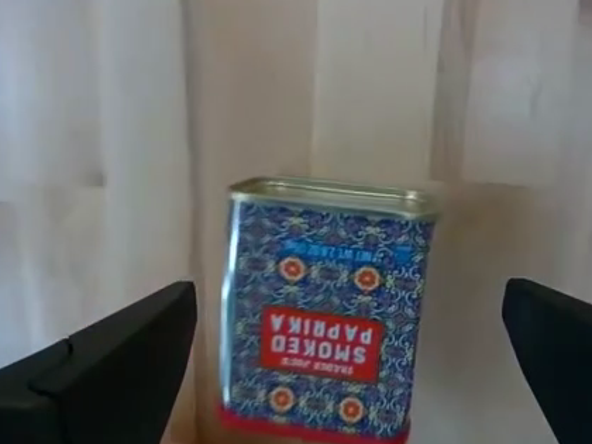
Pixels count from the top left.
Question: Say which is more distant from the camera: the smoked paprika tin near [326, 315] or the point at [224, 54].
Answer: point at [224, 54]

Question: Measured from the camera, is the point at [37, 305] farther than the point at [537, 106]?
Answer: Yep

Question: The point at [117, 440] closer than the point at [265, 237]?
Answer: Yep

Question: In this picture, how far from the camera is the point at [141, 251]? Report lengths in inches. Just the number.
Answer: 7.8

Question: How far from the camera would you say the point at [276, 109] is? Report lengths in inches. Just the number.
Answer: 6.8

